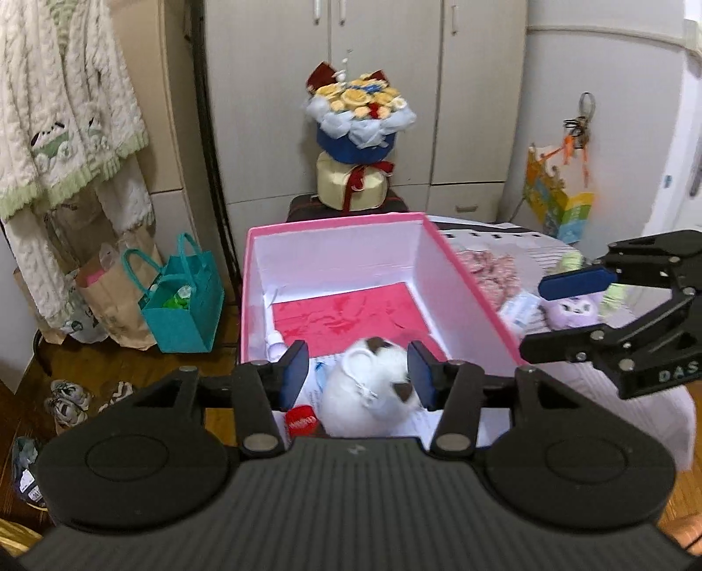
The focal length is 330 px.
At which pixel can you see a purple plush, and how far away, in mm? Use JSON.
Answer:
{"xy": [571, 308], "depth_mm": 374}

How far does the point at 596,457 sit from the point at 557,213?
942mm

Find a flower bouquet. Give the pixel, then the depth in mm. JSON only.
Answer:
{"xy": [358, 145], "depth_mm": 722}

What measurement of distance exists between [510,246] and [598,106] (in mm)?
606

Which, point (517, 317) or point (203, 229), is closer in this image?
point (517, 317)

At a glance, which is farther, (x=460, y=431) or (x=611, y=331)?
(x=611, y=331)

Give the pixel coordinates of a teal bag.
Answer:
(182, 303)

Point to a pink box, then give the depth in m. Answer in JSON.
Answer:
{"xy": [474, 286], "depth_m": 0.291}

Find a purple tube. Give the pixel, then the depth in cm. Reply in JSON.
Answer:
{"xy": [275, 343], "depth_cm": 35.2}

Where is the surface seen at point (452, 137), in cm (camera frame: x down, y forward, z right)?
(-46.6, 105.0, 34.5)

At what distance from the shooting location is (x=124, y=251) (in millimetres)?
843

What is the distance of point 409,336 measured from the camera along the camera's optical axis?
0.374m

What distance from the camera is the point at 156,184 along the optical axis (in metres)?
1.007

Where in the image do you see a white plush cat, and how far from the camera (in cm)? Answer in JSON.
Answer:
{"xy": [369, 395], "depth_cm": 22.9}

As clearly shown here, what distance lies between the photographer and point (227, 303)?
4.179 feet

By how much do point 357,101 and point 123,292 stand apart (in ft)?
2.867

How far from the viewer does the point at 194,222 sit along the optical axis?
1.134 meters

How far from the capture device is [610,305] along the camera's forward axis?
373mm

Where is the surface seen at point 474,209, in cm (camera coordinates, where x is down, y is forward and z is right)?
(-24.9, 126.4, 49.3)

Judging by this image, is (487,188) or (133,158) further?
(487,188)

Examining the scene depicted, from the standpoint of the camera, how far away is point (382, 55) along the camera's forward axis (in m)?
0.834

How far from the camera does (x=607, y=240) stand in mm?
723

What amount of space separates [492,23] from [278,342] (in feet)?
3.820
